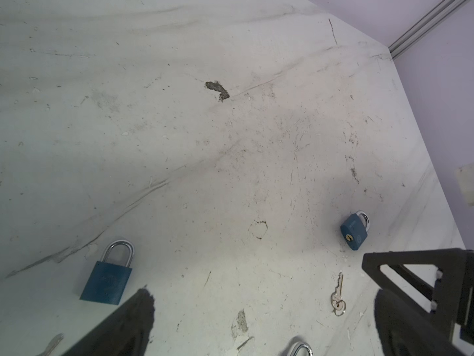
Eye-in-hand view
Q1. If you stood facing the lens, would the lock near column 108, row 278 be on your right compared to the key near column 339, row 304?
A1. Yes.

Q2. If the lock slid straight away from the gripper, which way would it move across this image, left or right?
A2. Left.

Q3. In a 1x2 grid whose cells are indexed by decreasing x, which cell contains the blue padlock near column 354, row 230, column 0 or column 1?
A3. Column 0.

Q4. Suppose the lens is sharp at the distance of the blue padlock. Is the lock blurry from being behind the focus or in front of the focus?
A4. In front of the focus.

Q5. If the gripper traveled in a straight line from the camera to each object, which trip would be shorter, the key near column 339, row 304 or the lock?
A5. The lock.

